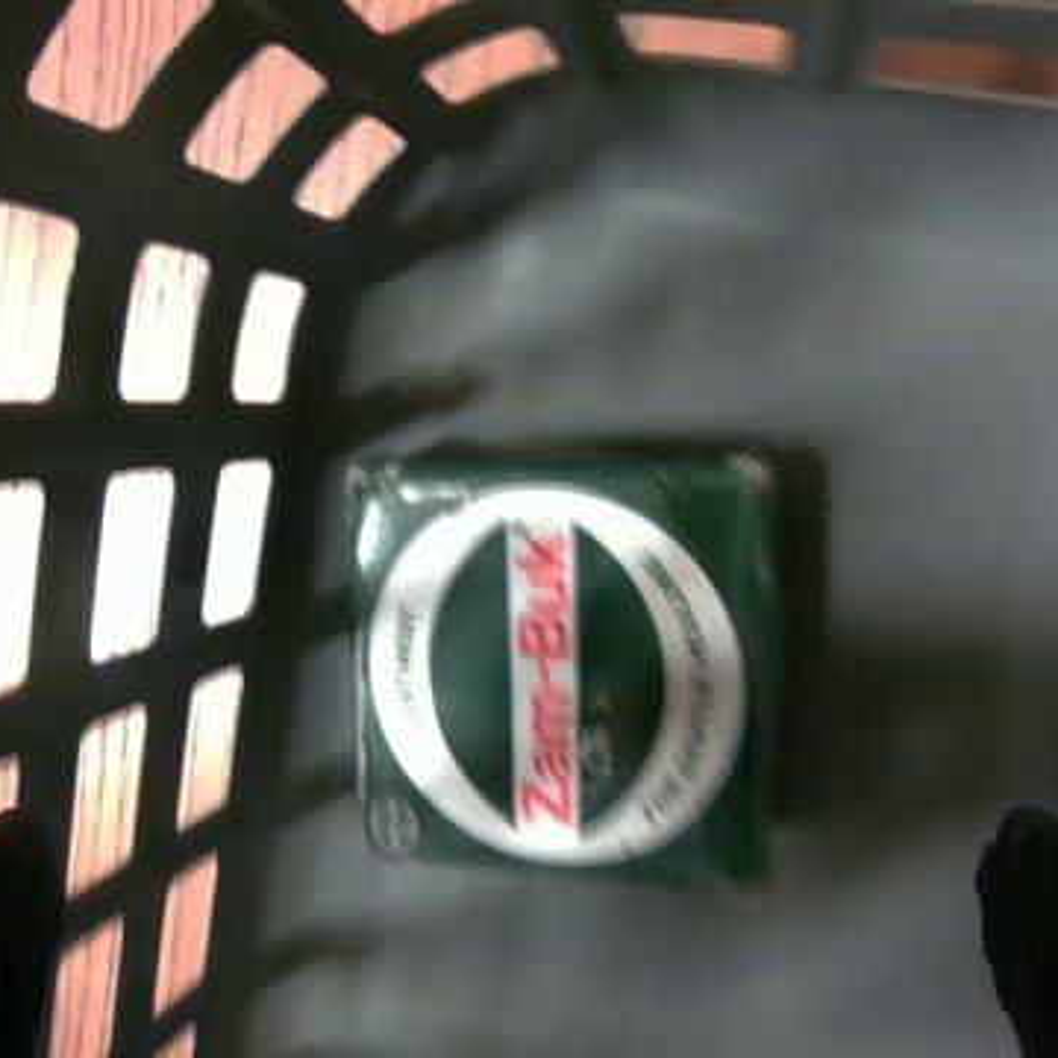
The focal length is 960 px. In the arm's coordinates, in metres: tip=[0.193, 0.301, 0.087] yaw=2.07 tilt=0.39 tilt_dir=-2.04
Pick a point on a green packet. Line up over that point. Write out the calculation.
Green packet: pixel (571, 627)
Where the gripper would land: (573, 721)
Error right in the image ~ 0.000 m
Error up in the image ~ 0.014 m
Image right, in the arm's axes = (cos(yaw), sin(yaw)) = (cos(2.07), sin(2.07)) = (-0.479, 0.878)
Image up, in the arm's axes = (-sin(yaw), cos(yaw)) = (-0.878, -0.479)
Move = error right * image right + error up * image up = 0.000 * (-0.479, 0.878) + 0.014 * (-0.878, -0.479) = (-0.012, -0.007) m
New position = tip + move = (0.193, 0.301) + (-0.012, -0.007) = (0.181, 0.294) m
Distance to move = sqrt((-0.012)**2 + (-0.007)**2) = 0.014 m
Lined up before moving (within 0.02 m)? 0.014 < 0.02, so yes
